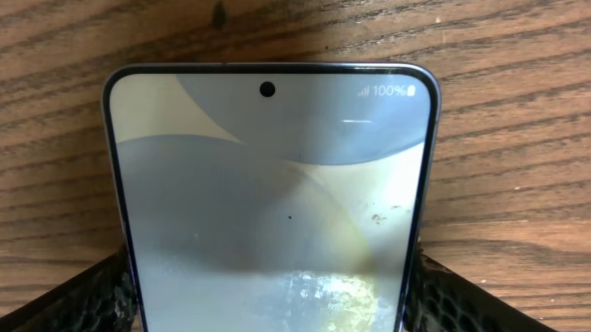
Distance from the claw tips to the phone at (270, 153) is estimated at 3.8 cm.
